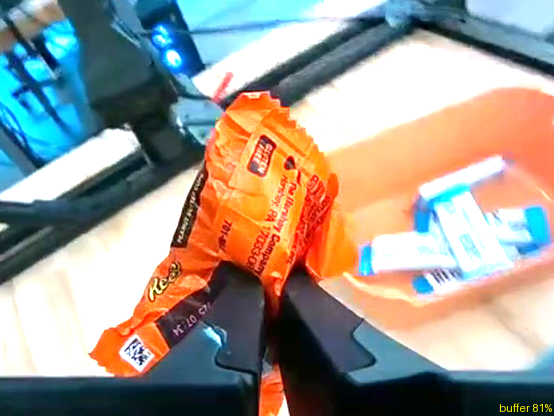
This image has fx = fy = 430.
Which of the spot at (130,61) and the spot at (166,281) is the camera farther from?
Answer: the spot at (130,61)
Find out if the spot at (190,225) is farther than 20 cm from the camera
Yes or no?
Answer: no
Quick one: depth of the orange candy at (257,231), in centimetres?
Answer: 9.6 cm
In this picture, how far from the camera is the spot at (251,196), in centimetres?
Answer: 9.8 cm
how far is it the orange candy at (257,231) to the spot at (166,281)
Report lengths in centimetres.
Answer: 3.0 cm
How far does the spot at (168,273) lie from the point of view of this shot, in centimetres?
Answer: 11.0 cm
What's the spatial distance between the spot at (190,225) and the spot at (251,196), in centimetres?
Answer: 1.9 cm
